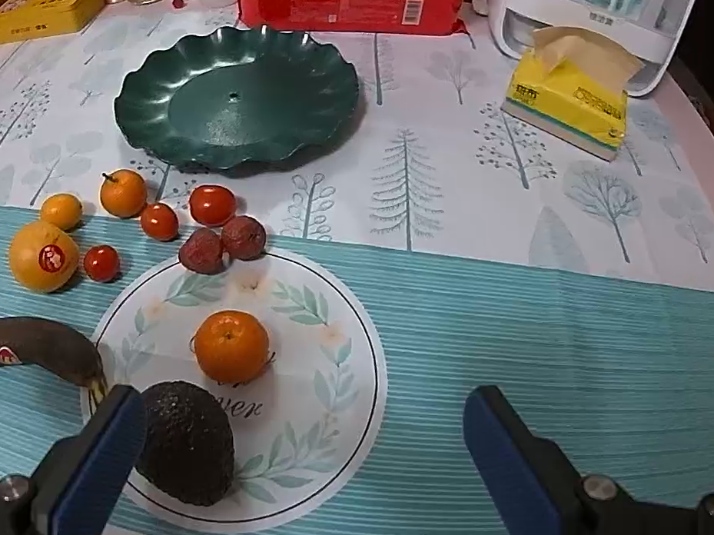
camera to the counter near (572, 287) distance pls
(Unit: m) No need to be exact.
0.33
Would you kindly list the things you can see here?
There are orange fruits, small red tomatoes, two reddish-brown round fruits, a dark banana, an avocado, a round patterned plate, a green wavy-edged dish, a yellow tissue pack, a yellow box, a red package, a white appliance and gripper fingers.
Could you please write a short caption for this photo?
A robot gripper reaches over a table set with assorted fruit, a round plate and a green tray.
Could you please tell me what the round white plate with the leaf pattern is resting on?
The teal striped cloth
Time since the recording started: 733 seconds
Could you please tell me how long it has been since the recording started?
It has been 733 seconds since the recording started.
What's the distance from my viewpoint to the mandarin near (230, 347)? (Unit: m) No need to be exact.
0.27
